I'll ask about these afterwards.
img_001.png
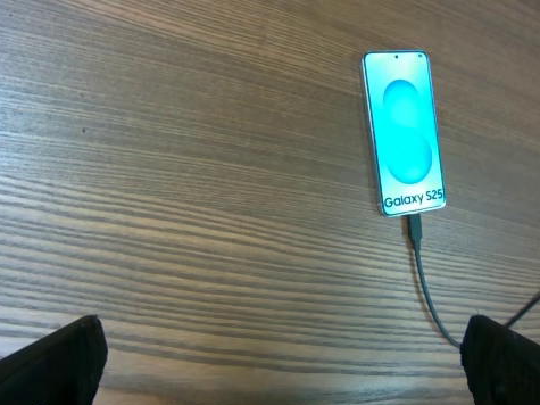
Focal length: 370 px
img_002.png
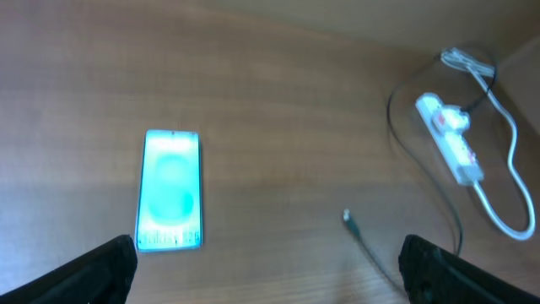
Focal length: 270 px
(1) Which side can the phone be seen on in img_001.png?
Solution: right
